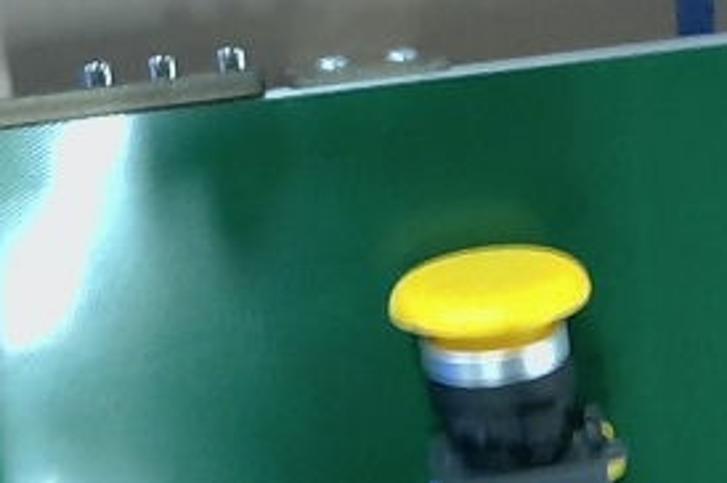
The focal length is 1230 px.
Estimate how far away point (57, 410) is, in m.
0.267
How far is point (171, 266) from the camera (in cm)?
26.3
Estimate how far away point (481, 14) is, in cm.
32.2
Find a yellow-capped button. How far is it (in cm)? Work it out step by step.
Location: (492, 295)
Edge pixels: (391, 297), (587, 297)
Span in the image = 587 - 391 = 196 px
Physical span ≈ 4.0 cm
Distance from the camera = focal length · physical span / span in the image = 1230 · 4.0 / 196 = 25.1 cm
